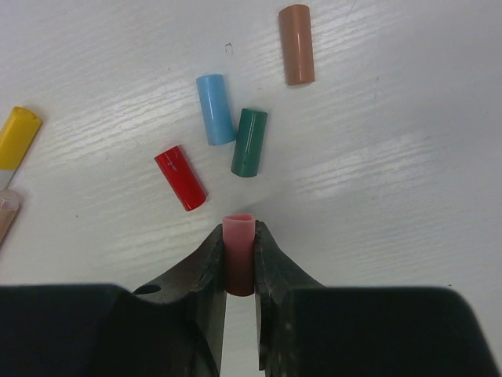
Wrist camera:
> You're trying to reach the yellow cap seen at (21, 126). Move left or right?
left
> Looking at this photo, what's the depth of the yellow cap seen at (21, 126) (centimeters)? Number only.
14.2
